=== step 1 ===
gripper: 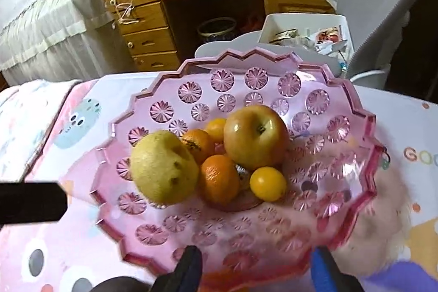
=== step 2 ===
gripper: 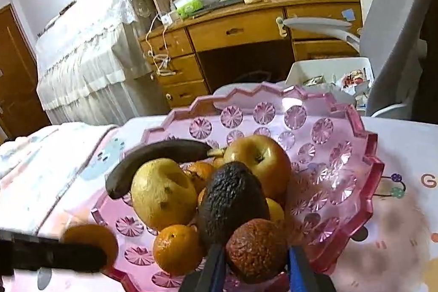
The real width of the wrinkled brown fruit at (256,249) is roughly three centimetres.
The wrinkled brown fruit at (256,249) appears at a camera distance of eleven centimetres.
